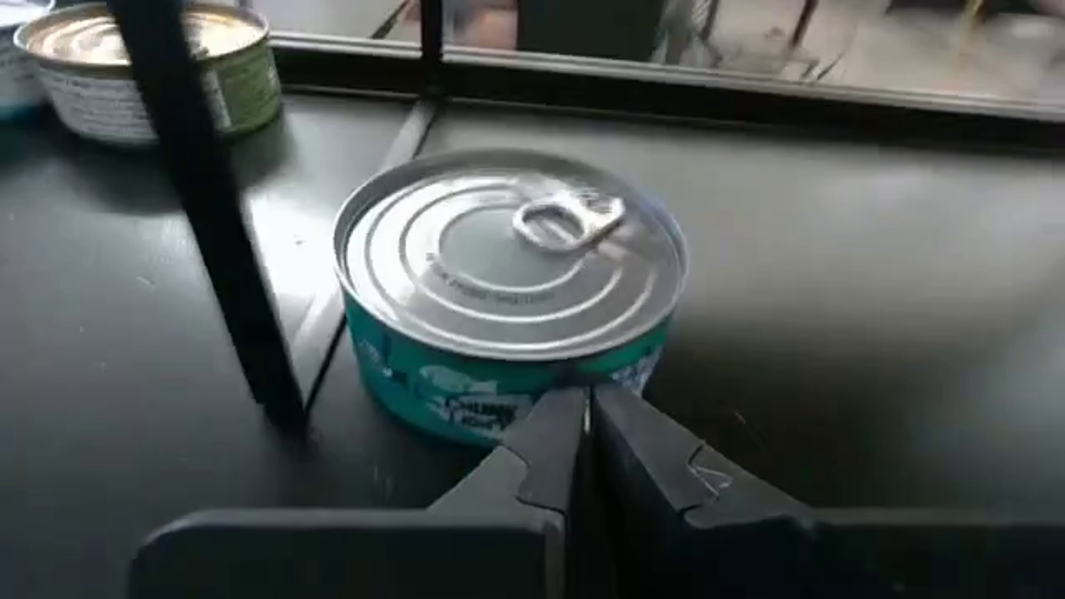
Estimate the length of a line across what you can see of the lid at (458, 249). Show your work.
Real span ≈ 8.2 cm
Edges: (335, 239), (685, 270)
Span in the image = √((685 - 335)² + (270 - 239)²) = 351 px
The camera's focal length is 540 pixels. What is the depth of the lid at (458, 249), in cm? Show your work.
Depth = focal length · real span / span in the image = 540 · 8.2 / 351 = 12.6 cm
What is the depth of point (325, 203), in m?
0.197
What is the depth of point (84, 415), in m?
0.125
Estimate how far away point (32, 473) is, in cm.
11.4
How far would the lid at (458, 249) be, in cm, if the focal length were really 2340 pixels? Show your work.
Depth = focal length · real span / span in the image = 2340 · 8.2 / 351 = 54.7 cm
